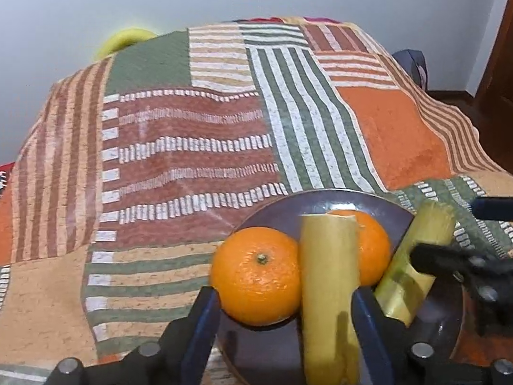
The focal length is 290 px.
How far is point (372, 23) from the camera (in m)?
1.125
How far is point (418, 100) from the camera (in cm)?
42.1
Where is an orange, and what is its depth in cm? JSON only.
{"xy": [256, 264], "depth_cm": 17.4}
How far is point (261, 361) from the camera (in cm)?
17.4
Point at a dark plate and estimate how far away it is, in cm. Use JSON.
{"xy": [266, 359], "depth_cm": 17.7}
